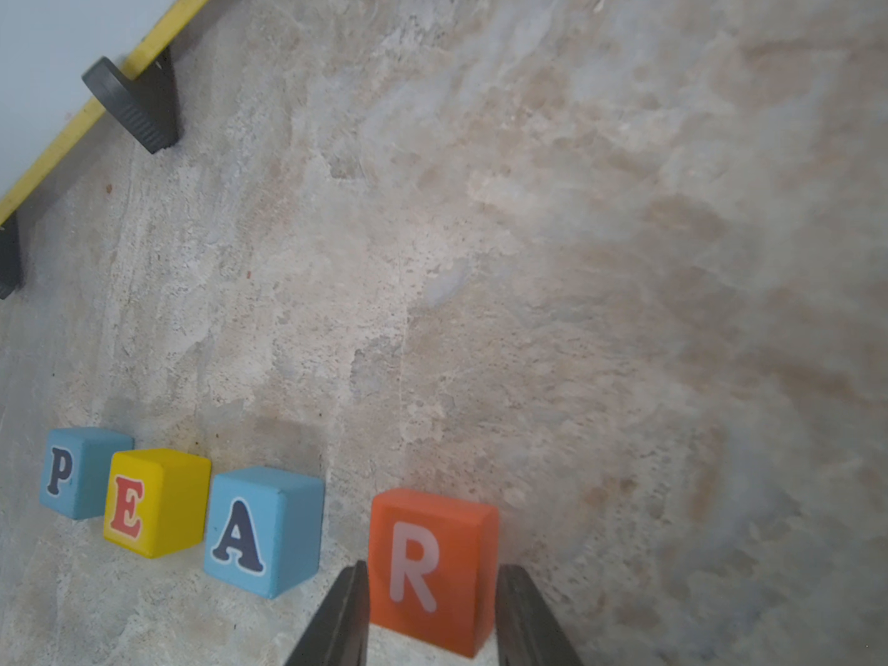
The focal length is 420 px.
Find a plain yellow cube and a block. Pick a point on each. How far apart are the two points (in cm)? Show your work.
Plain yellow cube: at (156, 506), depth ≈ 14.7 cm
Block: at (269, 503), depth ≈ 12.3 cm
Gap across the image ≈ 4.9 cm
Depth gap = 14.7 - 12.3 = 2.4 cm
Total distance = √(gap across the image² + depth gap²) = √(4.9² + 2.4²) = 5.5 cm
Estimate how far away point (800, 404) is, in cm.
8.7
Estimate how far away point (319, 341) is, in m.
0.14
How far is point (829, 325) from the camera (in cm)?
8.6
